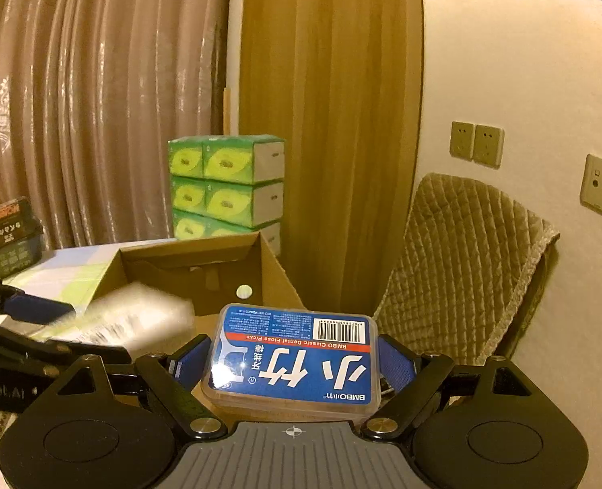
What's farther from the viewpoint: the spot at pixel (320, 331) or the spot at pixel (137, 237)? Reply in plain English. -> The spot at pixel (137, 237), by depth.
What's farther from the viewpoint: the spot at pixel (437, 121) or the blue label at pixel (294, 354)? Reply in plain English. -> The spot at pixel (437, 121), by depth.
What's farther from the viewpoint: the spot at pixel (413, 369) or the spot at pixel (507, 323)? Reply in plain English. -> The spot at pixel (507, 323), by depth.
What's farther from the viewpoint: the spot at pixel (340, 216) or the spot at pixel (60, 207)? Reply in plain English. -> The spot at pixel (60, 207), by depth.
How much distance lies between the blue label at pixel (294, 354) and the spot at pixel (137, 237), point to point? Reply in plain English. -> It comes to 168.0 cm.
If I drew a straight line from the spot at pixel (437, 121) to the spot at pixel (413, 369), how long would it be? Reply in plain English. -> About 79.7 cm.
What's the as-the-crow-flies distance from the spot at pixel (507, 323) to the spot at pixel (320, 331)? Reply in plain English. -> 50.2 cm or so.
